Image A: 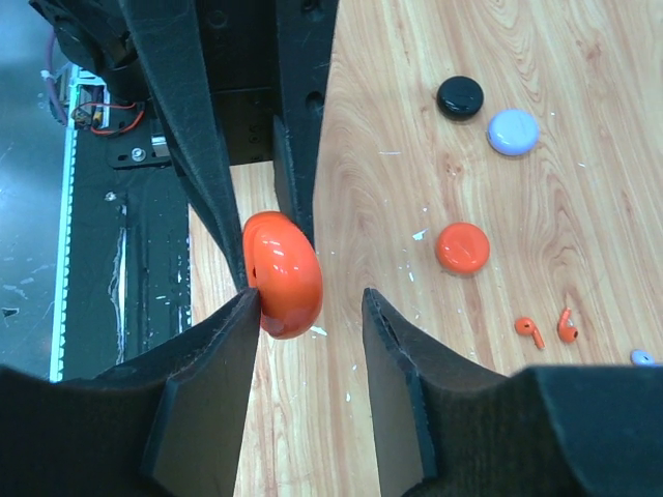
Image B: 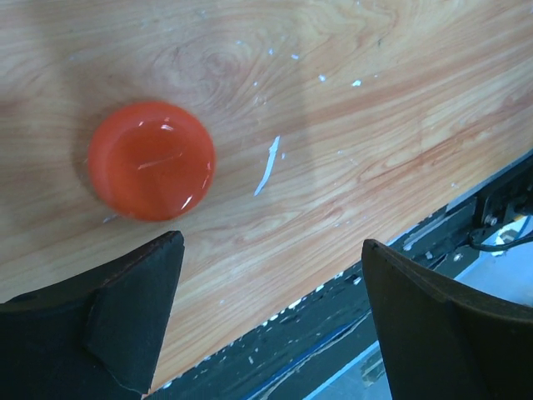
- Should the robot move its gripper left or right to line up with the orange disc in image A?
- Right.
